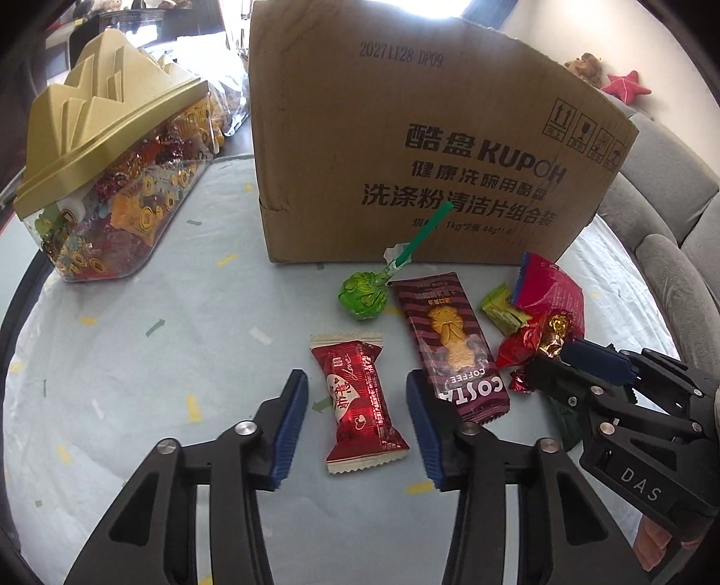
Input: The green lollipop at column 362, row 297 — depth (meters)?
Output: 0.138 m
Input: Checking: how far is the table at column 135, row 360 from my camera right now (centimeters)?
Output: 12.0 cm
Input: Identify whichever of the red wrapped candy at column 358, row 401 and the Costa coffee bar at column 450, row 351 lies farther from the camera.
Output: the Costa coffee bar
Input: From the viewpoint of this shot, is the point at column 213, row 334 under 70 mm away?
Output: no
